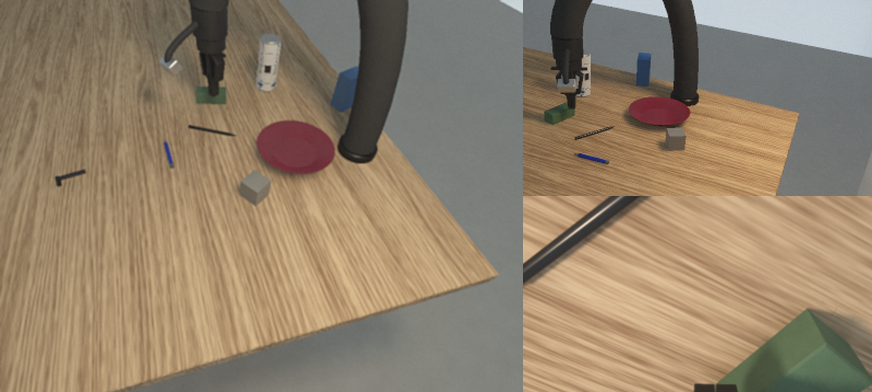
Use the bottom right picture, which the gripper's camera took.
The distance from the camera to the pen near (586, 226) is 5 inches.
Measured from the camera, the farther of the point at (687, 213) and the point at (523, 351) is the point at (523, 351).
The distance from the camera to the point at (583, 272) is 6 inches.
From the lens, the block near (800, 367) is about 6 inches away.
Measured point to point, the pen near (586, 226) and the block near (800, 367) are 4 inches apart.
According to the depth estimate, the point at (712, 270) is 6 inches from the camera.
